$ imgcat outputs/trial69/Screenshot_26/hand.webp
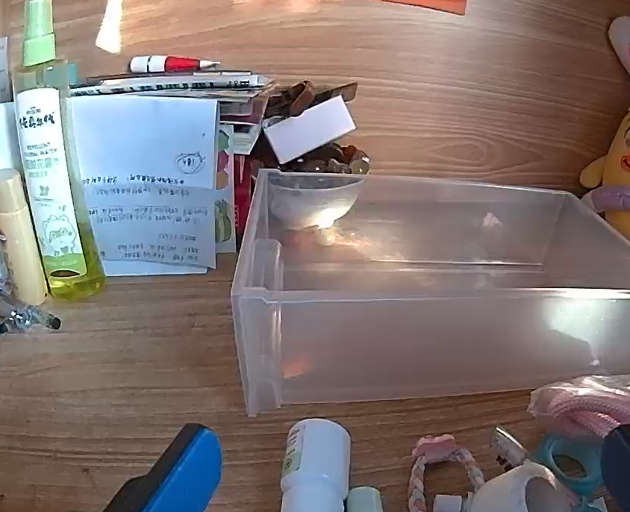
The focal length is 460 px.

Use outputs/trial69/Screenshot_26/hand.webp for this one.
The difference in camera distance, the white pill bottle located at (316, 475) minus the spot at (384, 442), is -4.6 centimeters.
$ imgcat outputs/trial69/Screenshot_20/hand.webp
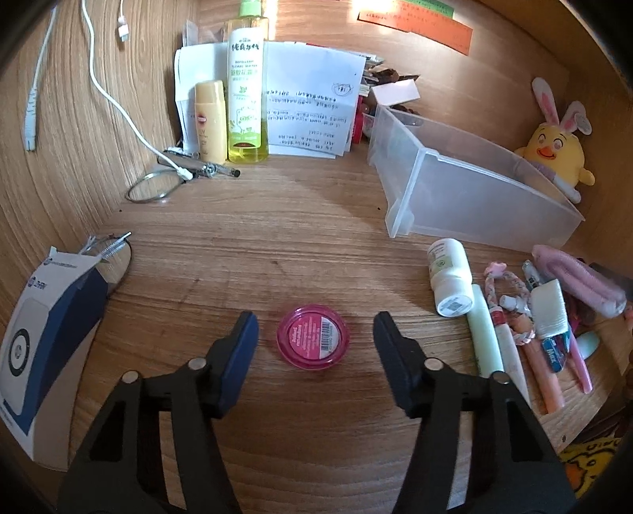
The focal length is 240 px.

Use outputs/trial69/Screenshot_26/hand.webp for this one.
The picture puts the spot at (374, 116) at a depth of 44.8 centimeters.
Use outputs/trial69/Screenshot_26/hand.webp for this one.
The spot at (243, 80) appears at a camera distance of 33.0 centimeters.
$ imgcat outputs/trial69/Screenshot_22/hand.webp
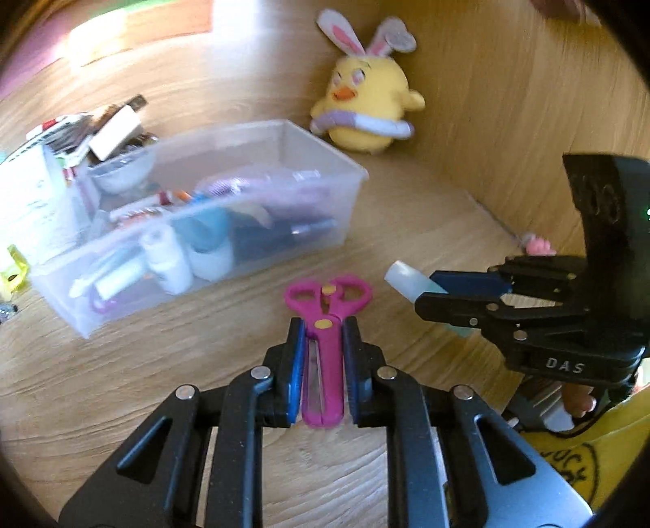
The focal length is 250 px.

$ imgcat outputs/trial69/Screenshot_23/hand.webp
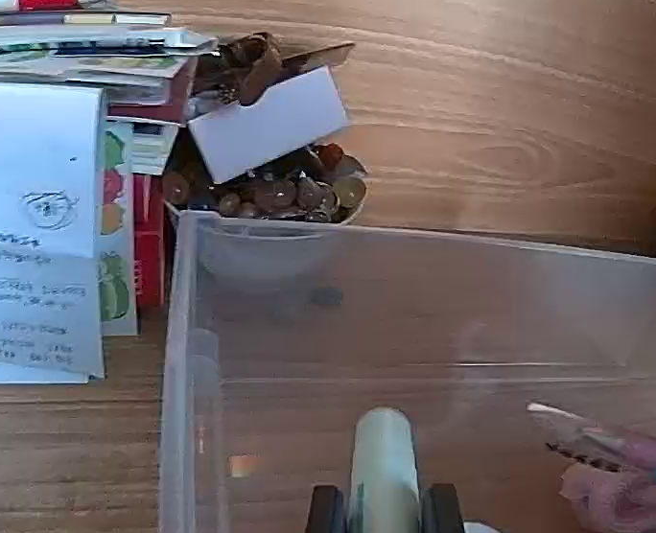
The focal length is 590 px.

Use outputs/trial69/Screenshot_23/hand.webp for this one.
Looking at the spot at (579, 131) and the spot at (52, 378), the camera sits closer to the spot at (52, 378).
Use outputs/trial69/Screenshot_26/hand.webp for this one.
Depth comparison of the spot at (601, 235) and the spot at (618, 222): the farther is the spot at (618, 222).
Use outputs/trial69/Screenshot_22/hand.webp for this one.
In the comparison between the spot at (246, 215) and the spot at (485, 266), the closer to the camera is the spot at (246, 215).
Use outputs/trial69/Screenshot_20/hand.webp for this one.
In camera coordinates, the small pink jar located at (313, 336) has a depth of 11.9 centimeters.
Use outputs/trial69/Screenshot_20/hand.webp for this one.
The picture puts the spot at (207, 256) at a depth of 15.8 centimeters.
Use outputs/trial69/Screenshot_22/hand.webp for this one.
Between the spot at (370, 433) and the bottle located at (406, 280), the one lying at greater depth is the bottle located at (406, 280).
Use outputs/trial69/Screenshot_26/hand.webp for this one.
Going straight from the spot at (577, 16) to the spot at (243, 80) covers 36.5 centimeters.
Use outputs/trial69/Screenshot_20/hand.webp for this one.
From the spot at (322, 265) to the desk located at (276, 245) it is 3.6 centimeters.
